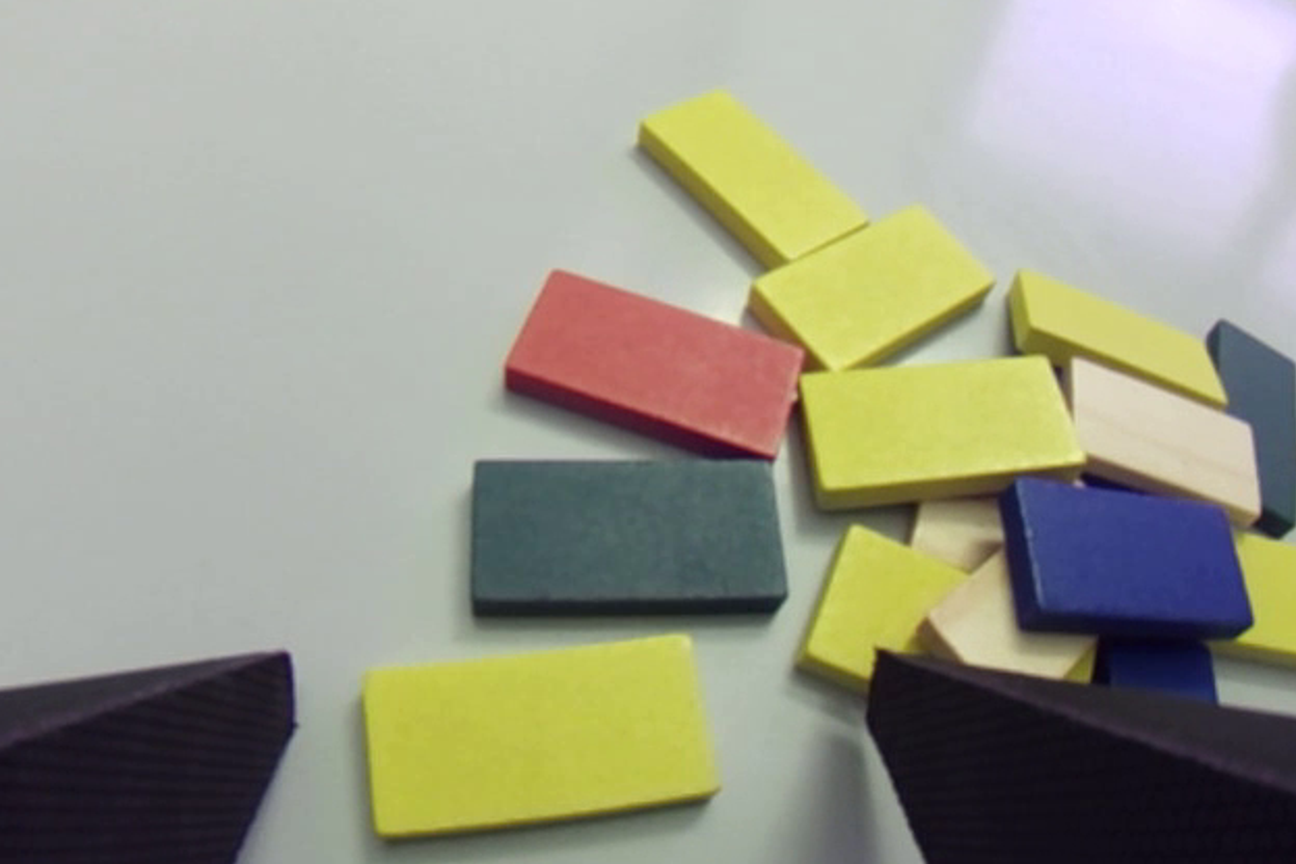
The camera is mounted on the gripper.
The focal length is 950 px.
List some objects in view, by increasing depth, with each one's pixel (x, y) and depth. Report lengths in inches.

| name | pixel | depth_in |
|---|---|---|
| yellow block | [497, 742] | 4.3 |
| yellow block | [977, 624] | 4.5 |
| dark blue block | [1078, 559] | 4.5 |
| dark blue block | [1174, 667] | 4.6 |
| yellow block | [877, 595] | 4.8 |
| dark green block | [696, 534] | 4.9 |
| yellow block | [962, 532] | 5.0 |
| yellow block | [910, 433] | 5.2 |
| yellow block | [1132, 433] | 5.2 |
| red block | [696, 383] | 5.4 |
| yellow block | [1054, 320] | 5.7 |
| yellow block | [871, 293] | 5.9 |
| yellow block | [730, 160] | 6.4 |

